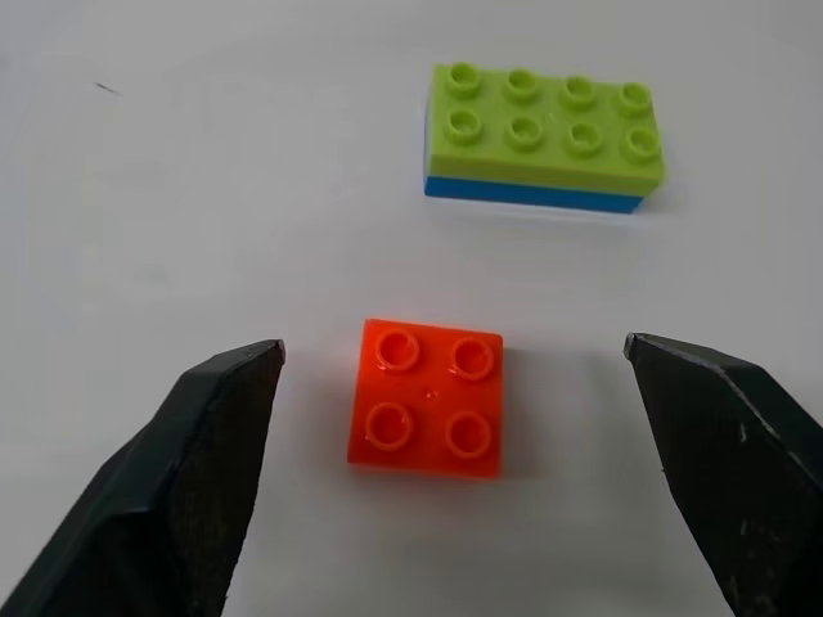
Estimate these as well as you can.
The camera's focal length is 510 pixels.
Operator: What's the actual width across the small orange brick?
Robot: around 0.029 m
